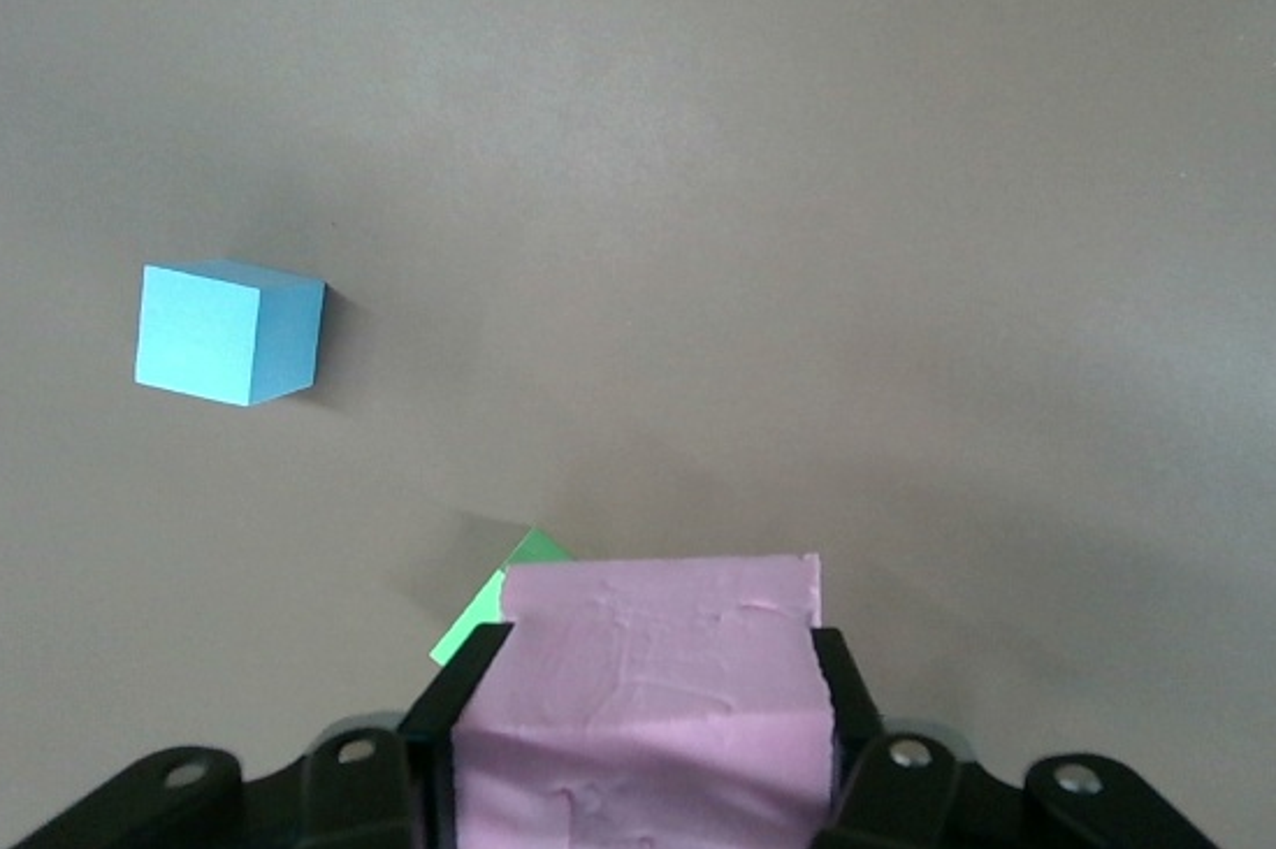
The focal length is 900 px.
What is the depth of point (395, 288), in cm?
48.0
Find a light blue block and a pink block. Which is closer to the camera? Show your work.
Light blue block: pixel (228, 330), depth: about 42.9 cm
Pink block: pixel (646, 734), depth: about 12.7 cm
Compare the depths: 12.7 < 42.9
Closer to the camera: pink block
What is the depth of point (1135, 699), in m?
0.476
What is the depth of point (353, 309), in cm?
48.4
